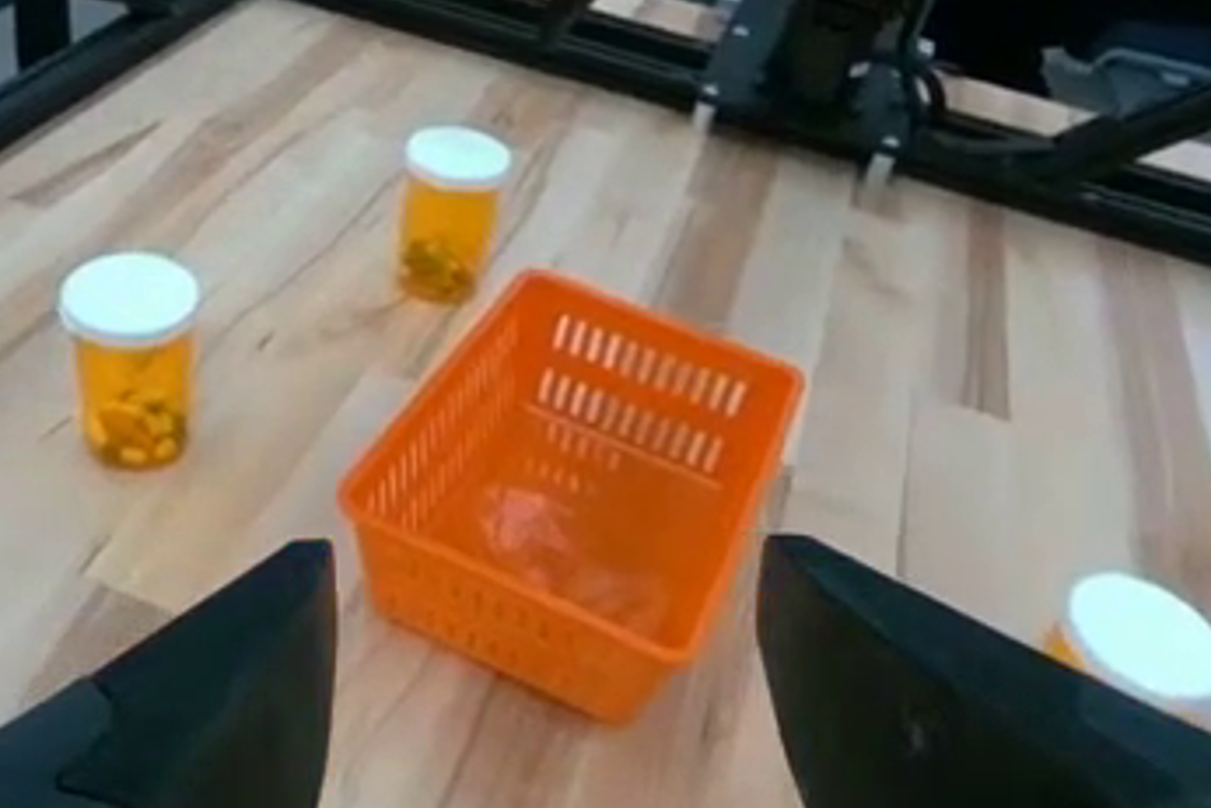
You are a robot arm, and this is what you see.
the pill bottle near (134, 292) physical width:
3.8 cm.
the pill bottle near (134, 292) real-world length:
7.6 cm.
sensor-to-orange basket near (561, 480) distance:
43.1 cm.
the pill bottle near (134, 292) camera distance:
38.0 cm.
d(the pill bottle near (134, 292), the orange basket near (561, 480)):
17.0 cm.
